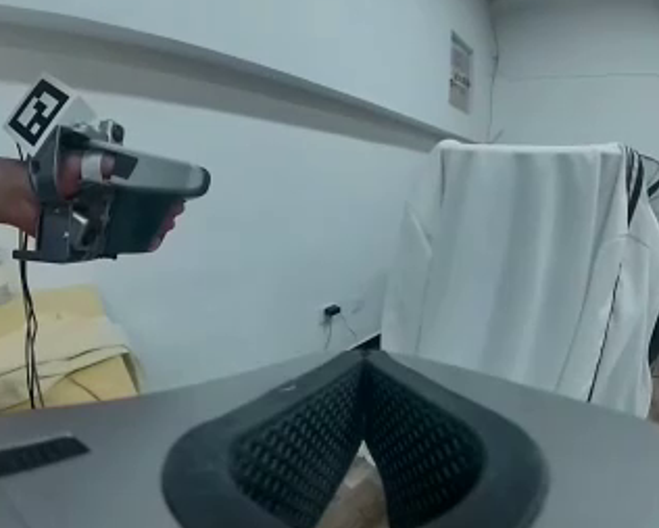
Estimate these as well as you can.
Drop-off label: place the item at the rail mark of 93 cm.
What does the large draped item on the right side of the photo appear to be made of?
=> It appears to be made of fabric.
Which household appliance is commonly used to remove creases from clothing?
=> An iron
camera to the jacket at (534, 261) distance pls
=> Maybe 34 centimeters.
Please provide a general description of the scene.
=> The photo shows an indoor room with plain walls, with a pair of dark textured gripper fingers at the bottom centre. On the left, a hand holds a device bearing a square black-and-white marker. On the right, a garment with dark stripes is draped over what seems to be a chair.
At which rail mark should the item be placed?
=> 93 cm
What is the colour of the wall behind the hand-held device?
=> The wall is white.
